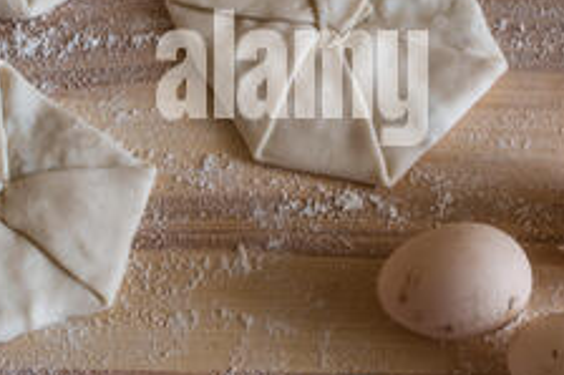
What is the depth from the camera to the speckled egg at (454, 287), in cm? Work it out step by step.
Edges: (375, 282), (534, 281)
Physical span across the view ≈ 5.5 cm
Span in the image = √((534 − 375)² + (282 − 281)²) = 159 px
Focal length ≈ 1680 px
Depth = focal length × physical span ÷ span in the image = 1680 × 5.5 ÷ 159 = 58.1 cm
